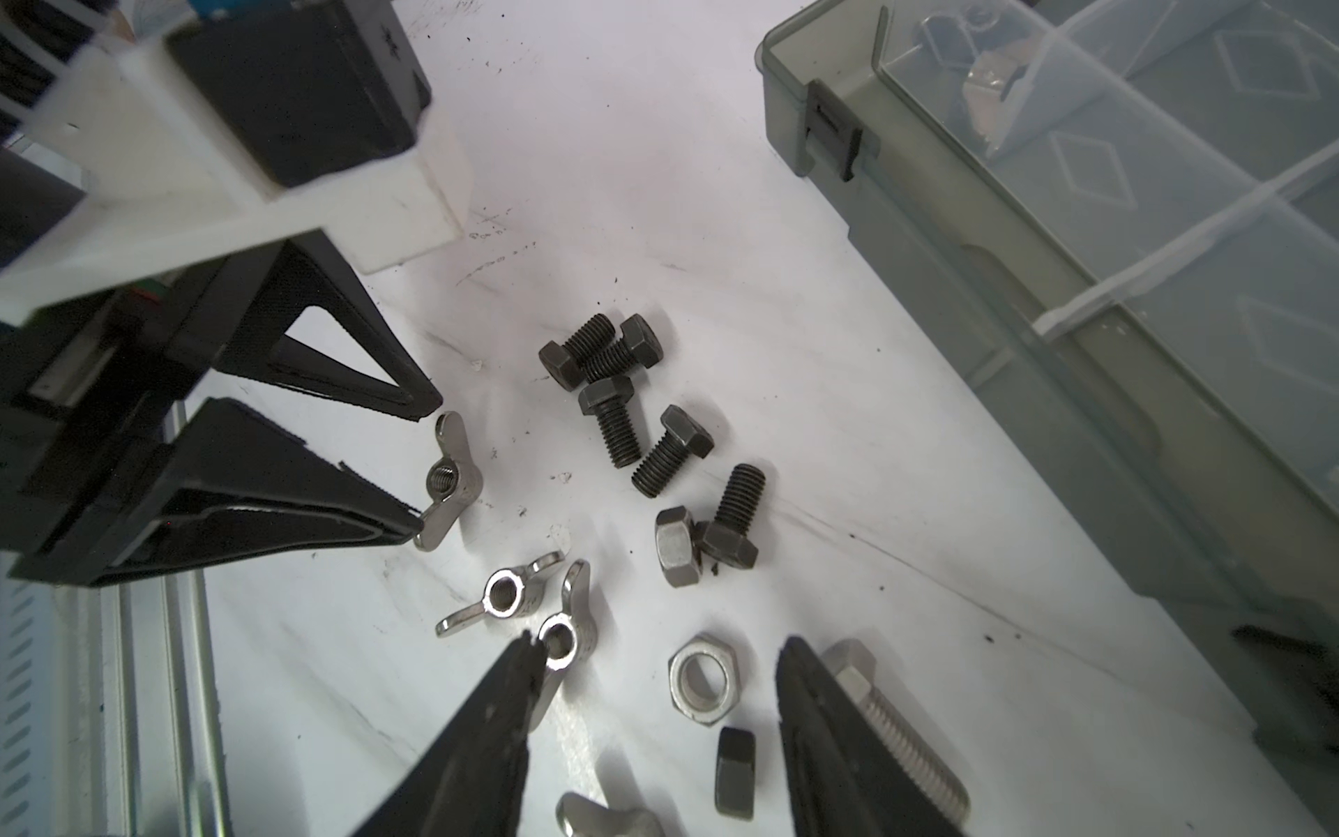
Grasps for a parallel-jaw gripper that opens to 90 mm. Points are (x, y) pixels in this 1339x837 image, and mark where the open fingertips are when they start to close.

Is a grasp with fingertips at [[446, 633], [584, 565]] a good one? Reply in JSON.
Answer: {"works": false, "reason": "blocked"}

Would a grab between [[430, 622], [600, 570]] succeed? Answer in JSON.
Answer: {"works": false, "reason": "blocked"}

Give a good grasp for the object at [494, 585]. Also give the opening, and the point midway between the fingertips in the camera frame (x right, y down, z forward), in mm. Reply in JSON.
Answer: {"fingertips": [[504, 543], [522, 650]], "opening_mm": 40, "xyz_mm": [-58, 77, 193]}

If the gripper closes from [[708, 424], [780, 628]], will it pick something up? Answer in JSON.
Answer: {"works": false, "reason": "blocked"}

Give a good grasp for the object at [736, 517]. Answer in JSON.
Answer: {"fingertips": [[624, 564], [821, 500]]}

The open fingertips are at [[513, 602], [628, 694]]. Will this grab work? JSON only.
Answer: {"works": false, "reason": "blocked"}

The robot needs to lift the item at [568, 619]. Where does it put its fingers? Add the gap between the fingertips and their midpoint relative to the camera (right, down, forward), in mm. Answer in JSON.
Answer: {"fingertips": [[575, 741], [584, 527]], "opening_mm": 71, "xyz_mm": [-28, 85, 183]}

